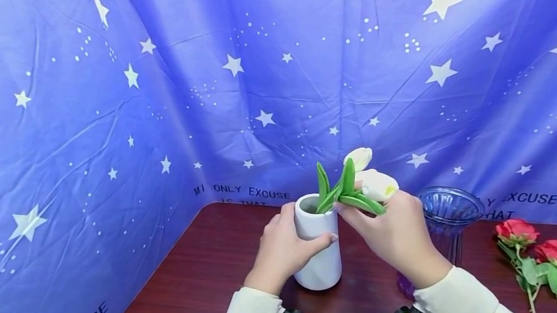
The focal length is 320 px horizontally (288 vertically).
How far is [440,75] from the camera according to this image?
564 millimetres

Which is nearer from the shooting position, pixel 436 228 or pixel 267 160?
pixel 436 228

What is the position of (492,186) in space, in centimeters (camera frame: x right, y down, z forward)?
(47.7, 7.4, 69.7)

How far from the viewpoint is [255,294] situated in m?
0.418

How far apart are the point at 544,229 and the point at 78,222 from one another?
93.1cm

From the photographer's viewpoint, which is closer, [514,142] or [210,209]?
[514,142]

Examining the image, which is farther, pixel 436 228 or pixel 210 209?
pixel 210 209

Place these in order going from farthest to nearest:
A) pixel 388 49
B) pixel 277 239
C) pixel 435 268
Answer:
pixel 388 49 → pixel 277 239 → pixel 435 268

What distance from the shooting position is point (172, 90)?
2.263 feet

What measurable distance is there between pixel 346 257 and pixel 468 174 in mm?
349

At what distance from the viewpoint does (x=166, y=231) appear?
0.704 meters

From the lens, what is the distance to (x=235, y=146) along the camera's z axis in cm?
76.6

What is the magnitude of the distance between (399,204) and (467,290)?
0.387 ft

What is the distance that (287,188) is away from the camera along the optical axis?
806 millimetres

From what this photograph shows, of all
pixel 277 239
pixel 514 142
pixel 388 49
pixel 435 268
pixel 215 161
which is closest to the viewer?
pixel 435 268

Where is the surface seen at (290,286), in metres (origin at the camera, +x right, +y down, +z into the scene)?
(0.024, 0.288, 0.619)

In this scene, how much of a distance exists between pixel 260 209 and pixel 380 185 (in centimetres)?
58.8

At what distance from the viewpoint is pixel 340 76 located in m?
0.607

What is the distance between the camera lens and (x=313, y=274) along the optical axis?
1.842ft

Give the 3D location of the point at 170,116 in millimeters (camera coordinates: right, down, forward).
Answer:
(-235, -96, 717)

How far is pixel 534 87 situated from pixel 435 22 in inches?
10.01

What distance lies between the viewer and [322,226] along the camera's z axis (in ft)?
1.665

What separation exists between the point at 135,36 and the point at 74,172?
1.062 feet
